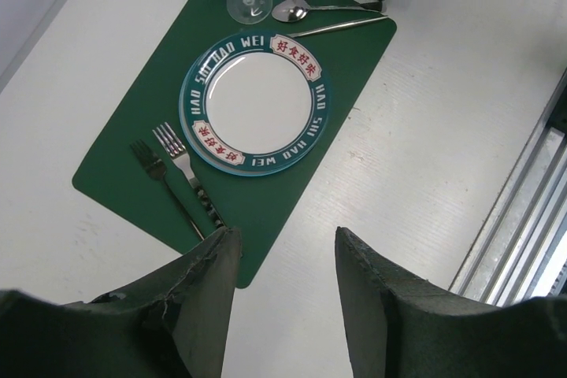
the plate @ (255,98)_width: 20.8 cm
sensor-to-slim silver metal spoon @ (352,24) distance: 49.6 cm
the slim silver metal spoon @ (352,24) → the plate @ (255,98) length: 18.1 cm
